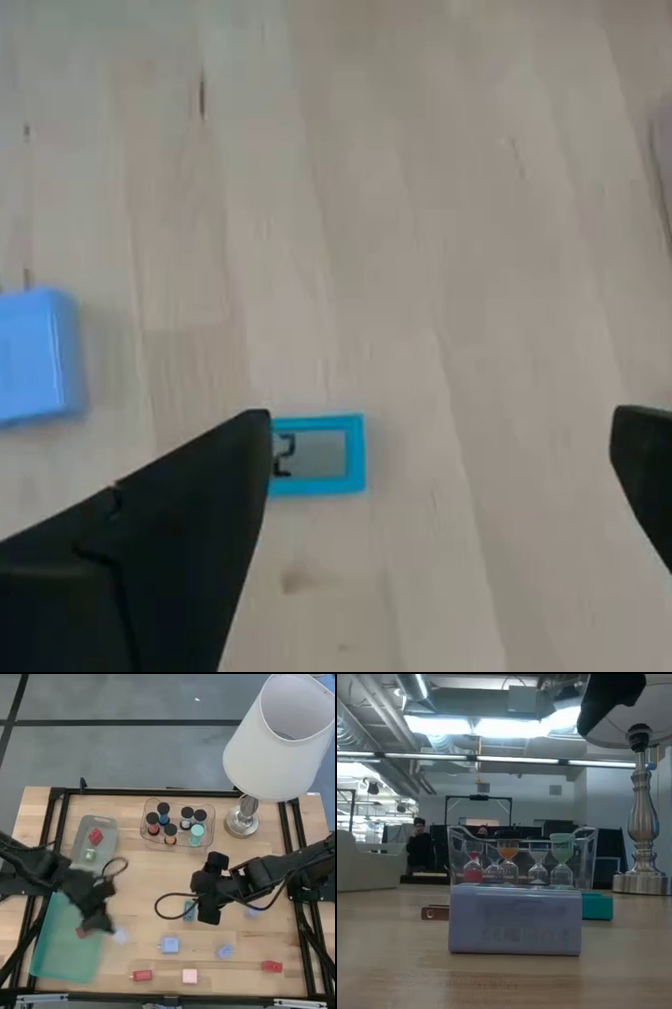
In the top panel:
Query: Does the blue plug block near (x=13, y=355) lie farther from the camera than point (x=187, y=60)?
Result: No
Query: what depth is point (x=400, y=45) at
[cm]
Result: That's 34.0 centimetres.
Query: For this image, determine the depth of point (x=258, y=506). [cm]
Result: Estimated at 10.0 centimetres.
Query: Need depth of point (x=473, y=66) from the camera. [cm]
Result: 33.9 centimetres.
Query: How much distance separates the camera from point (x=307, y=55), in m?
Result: It's about 0.336 metres away.
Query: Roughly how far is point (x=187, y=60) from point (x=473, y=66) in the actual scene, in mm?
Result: Approximately 158 millimetres.
